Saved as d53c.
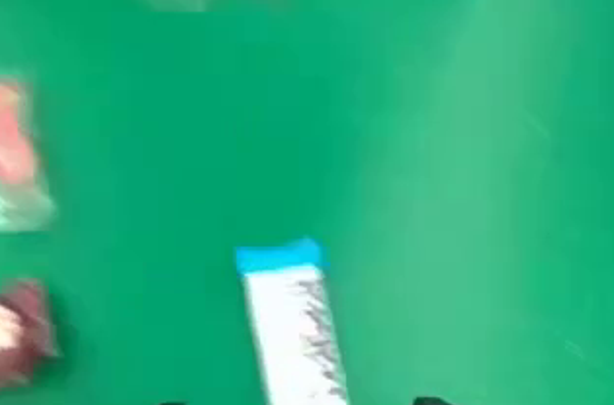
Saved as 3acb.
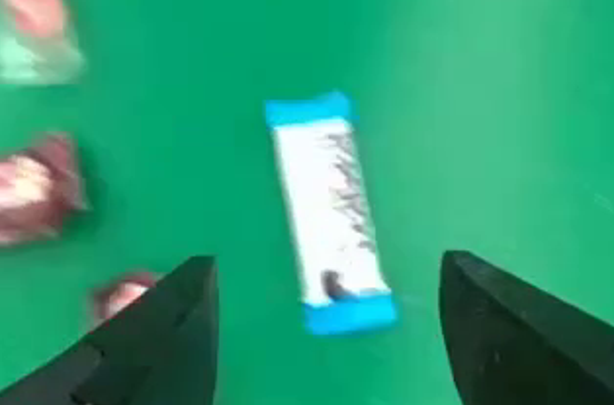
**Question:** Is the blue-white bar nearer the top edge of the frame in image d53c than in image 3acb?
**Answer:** no

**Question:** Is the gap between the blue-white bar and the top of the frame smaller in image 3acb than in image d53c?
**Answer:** yes

